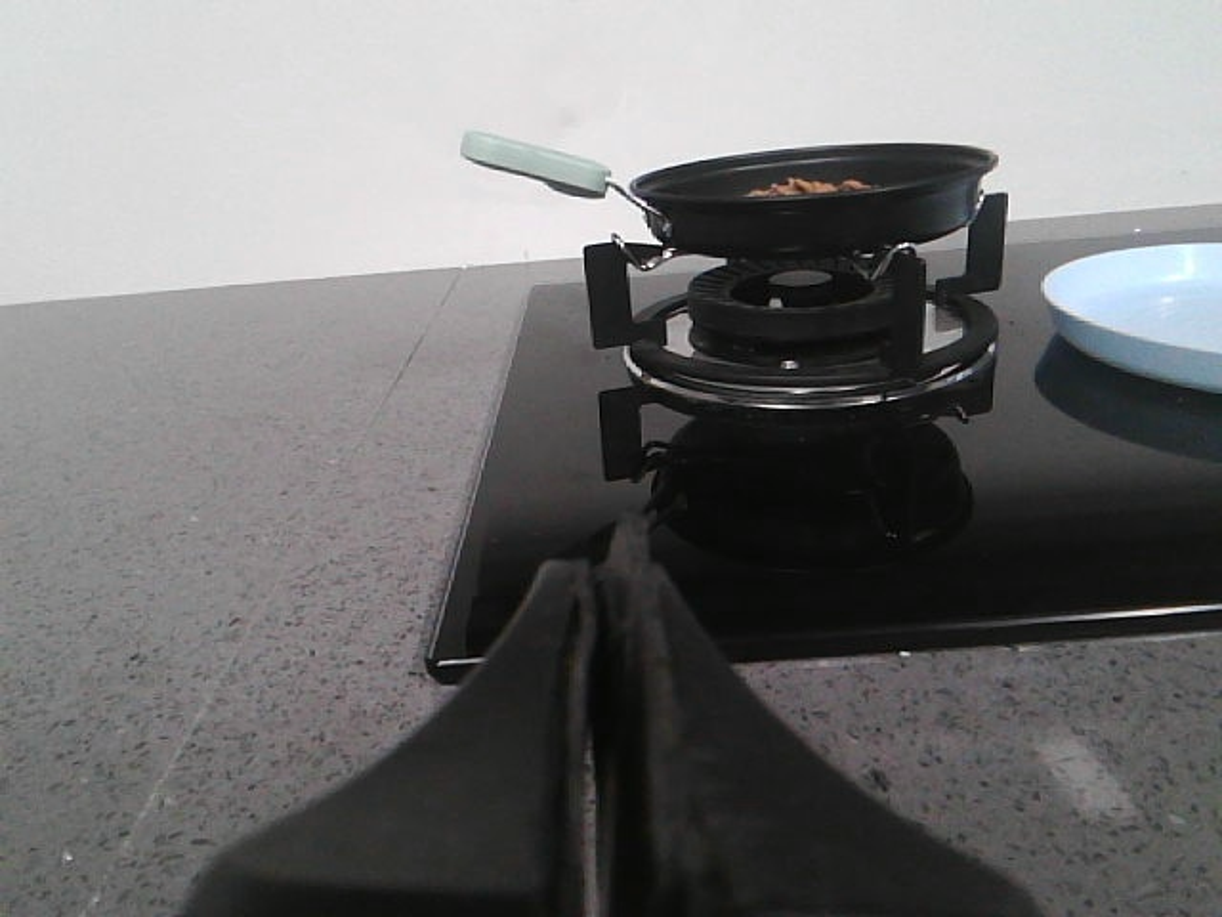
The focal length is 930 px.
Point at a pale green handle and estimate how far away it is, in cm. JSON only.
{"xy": [583, 176], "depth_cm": 39.5}
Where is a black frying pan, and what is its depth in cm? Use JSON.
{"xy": [923, 195], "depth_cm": 36.6}
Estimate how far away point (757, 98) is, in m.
0.68
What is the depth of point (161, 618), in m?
0.30
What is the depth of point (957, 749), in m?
0.22
